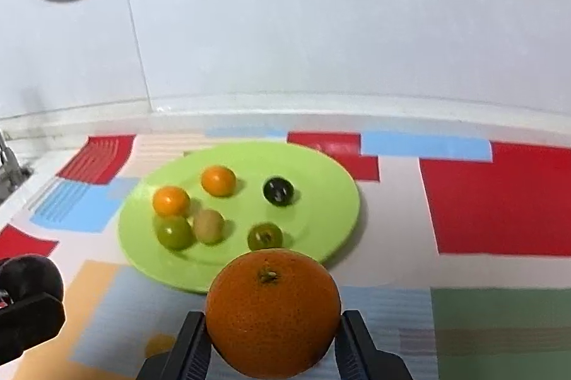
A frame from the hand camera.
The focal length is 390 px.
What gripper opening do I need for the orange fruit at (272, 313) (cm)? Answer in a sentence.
In reality, the orange fruit at (272, 313) is 3.8 cm wide.
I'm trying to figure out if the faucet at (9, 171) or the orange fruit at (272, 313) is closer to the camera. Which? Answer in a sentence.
The faucet at (9, 171) and the orange fruit at (272, 313) differ in depth, and the closer of them is the orange fruit.
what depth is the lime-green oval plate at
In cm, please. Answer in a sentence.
The estimated depth of the lime-green oval plate from the camera is 32.7 cm.
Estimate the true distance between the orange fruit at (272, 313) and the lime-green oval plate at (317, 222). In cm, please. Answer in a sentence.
The vector from the orange fruit at (272, 313) to the lime-green oval plate at (317, 222) has a length of 23.2 cm.
